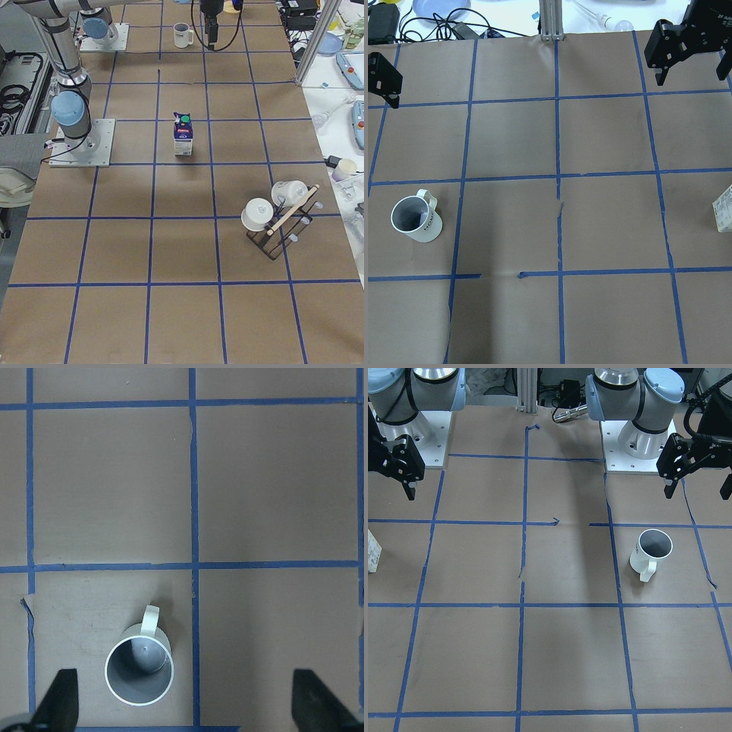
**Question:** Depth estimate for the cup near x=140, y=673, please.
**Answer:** 51.0 cm

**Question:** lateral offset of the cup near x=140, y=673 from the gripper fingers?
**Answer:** left by 3.6 cm

